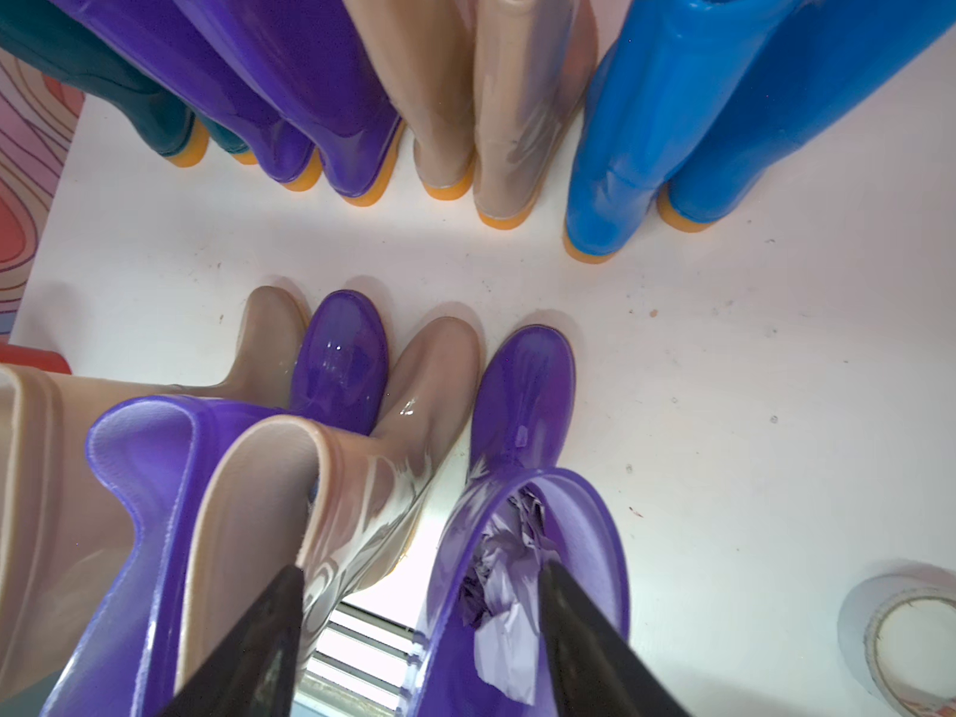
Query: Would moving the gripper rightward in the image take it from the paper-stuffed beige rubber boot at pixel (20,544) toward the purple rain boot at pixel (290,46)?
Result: yes
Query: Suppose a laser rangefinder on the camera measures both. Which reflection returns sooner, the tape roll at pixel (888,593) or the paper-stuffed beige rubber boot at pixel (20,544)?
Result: the paper-stuffed beige rubber boot
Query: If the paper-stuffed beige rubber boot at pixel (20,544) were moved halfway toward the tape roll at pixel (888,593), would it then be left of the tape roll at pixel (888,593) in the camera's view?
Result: yes
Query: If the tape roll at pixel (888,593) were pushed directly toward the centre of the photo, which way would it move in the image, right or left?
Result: left
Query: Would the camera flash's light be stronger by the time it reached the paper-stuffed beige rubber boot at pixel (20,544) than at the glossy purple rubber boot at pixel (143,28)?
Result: yes
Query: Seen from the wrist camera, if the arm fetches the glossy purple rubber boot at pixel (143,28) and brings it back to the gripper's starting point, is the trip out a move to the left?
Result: yes
